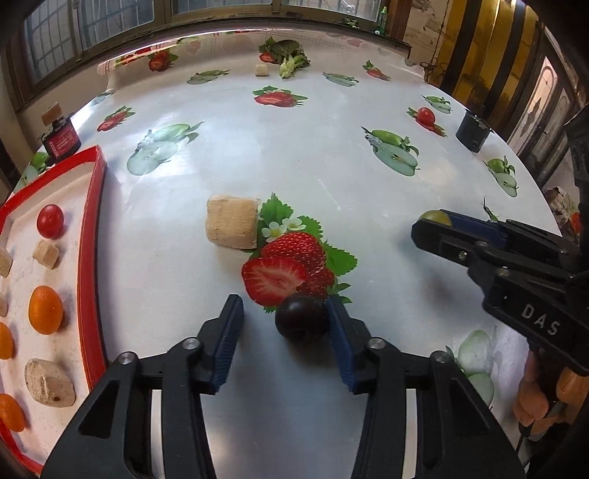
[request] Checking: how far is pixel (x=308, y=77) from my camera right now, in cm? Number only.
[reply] 34.6
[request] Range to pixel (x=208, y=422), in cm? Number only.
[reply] 8.9
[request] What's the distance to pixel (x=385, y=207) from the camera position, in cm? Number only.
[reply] 17.7
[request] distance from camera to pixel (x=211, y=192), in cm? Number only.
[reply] 17.3
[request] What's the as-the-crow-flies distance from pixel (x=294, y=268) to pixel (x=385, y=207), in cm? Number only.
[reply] 9.8
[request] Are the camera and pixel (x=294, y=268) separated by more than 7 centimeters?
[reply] Yes
